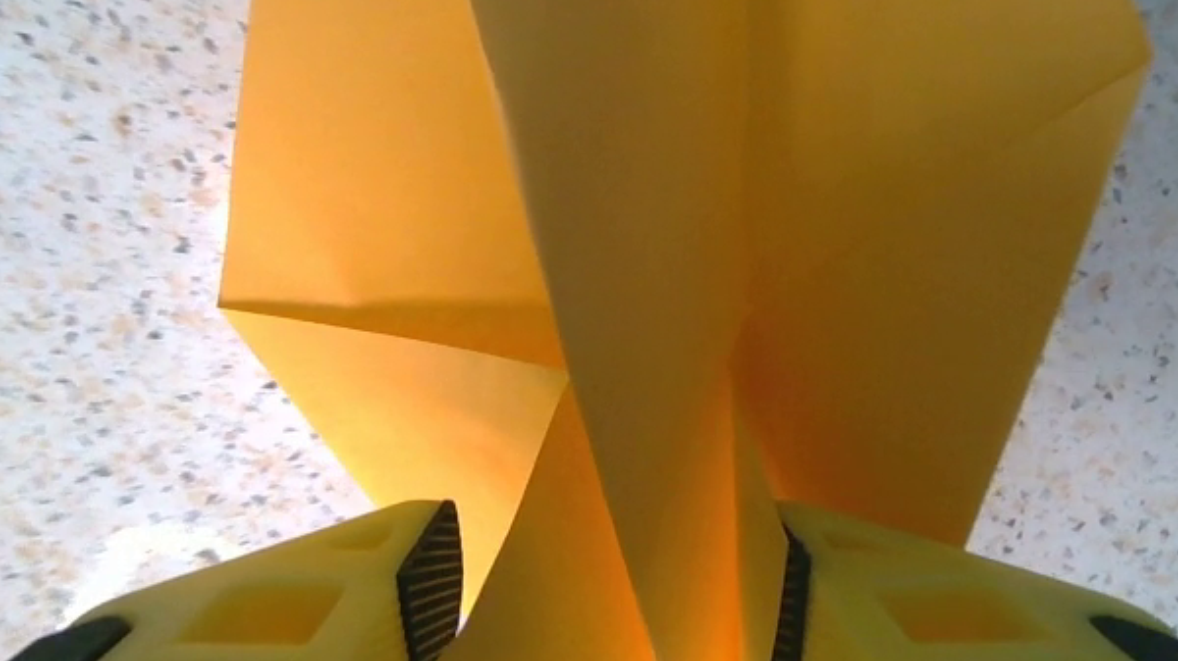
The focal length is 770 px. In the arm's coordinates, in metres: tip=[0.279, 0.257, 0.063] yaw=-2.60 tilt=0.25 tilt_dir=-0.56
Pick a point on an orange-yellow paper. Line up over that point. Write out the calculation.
Orange-yellow paper: pixel (817, 20)
Spot straight below the gripper: (603, 538)
Offset right in the image: about 0.026 m
Offset up in the image: about 0.060 m
Image right, in the arm's axes = (cos(yaw), sin(yaw)) = (cos(-2.60), sin(-2.60)) = (-0.857, -0.516)
Image up, in the arm's axes = (-sin(yaw), cos(yaw)) = (0.516, -0.857)
Move = offset right * image right + offset up * image up = 0.026 * (-0.857, -0.516) + 0.060 * (0.516, -0.857) = (0.009, -0.065) m
New position = tip + move = (0.279, 0.257) + (0.009, -0.065) = (0.288, 0.192) m
Distance to move = sqrt(0.009^2 + (-0.065)^2) = 0.066 m
Lined up to begin with (within 0.02 m)? 0.066 >= 0.02, so no
